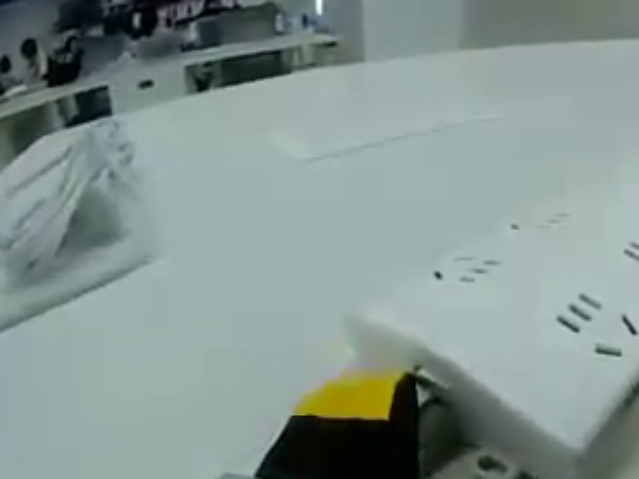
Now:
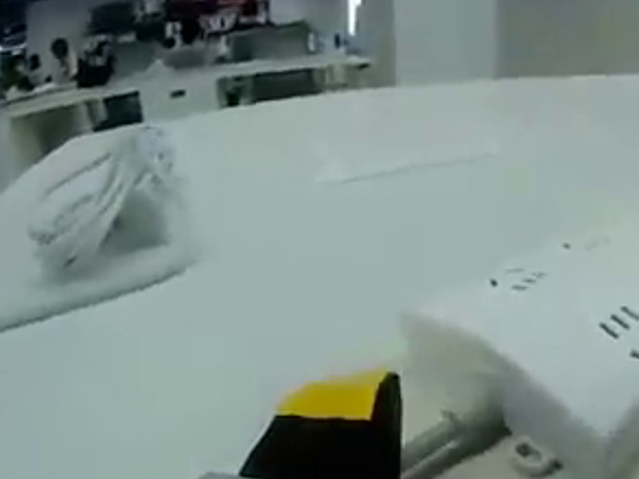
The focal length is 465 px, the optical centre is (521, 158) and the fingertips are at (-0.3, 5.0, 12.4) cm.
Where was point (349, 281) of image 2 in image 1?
[306, 269]
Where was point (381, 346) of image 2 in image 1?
[334, 350]
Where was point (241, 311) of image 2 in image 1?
[198, 306]
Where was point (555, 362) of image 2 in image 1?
[511, 365]
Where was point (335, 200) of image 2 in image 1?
[295, 182]
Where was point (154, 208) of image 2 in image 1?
[109, 204]
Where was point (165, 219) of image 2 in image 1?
[120, 215]
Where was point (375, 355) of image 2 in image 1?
[331, 353]
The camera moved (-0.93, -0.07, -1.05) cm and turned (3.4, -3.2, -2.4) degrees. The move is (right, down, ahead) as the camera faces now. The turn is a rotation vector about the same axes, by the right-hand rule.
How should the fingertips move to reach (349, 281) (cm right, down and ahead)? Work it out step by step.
Match in image 1: (306, 269)
Lens distortion: too large to triangulate
Estimated depth ≈ 22.0 cm
Right of the camera ≈ -8.8 cm
Down from the camera ≈ 6.2 cm
Offset = (right, down, depth) - fingertips = (-8.8, 6.2, 22.0) - (-0.3, 5.0, 12.4) = (-8.5, 1.2, 9.6) cm
Would the fingertips close on that exact spot? no
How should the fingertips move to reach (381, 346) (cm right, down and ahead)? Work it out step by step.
Match in image 1: (334, 350)
Lens distortion: too large to triangulate
Estimated depth ≈ 17.2 cm
Right of the camera ≈ -5.7 cm
Down from the camera ≈ 7.6 cm
Offset = (right, down, depth) - fingertips = (-5.7, 7.6, 17.2) - (-0.3, 5.0, 12.4) = (-5.4, 2.6, 4.8) cm
Would the fingertips close on that exact spot? no
